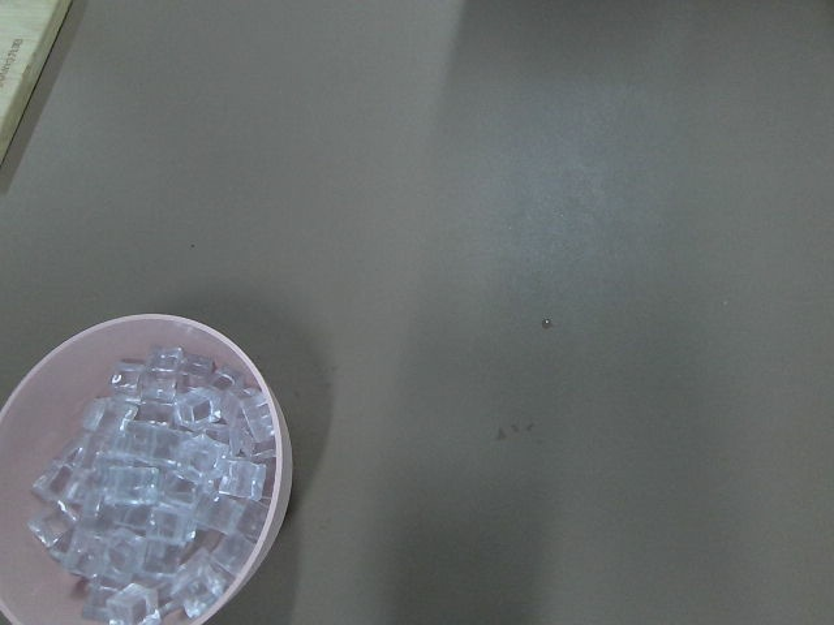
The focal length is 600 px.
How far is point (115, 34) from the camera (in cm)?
61.1
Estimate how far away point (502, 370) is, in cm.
44.0
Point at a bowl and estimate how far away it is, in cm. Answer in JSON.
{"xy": [39, 593], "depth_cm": 36.8}
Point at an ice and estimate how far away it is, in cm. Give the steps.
Pixel: (132, 606)
Opposite edges: (106, 604), (157, 604)
Apparent size = 157 - 106 = 51 px
Real size ~ 3.0 cm
Depth = focal length * real size / apparent size = 600 * 3.0 / 51 = 35.3 cm
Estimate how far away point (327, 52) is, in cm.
55.9
